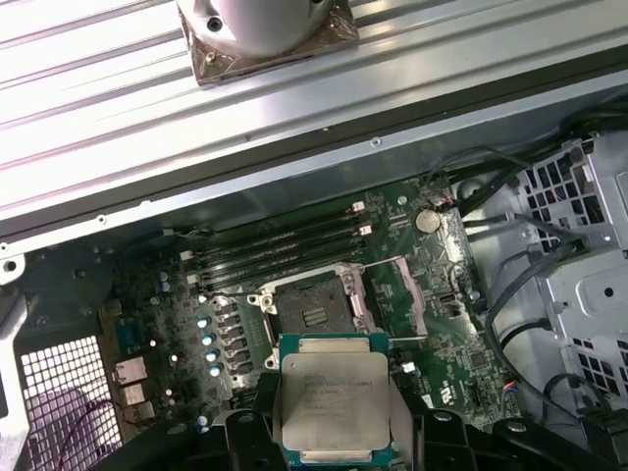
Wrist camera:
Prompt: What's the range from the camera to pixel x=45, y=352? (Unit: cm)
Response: 24 cm

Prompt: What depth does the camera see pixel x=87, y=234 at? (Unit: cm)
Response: 19 cm

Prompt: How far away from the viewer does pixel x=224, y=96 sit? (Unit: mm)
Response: 370 mm

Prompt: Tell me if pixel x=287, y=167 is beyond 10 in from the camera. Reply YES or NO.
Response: NO

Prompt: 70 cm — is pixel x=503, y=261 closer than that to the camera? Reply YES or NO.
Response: YES

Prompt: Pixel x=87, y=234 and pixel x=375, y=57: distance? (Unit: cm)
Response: 30 cm

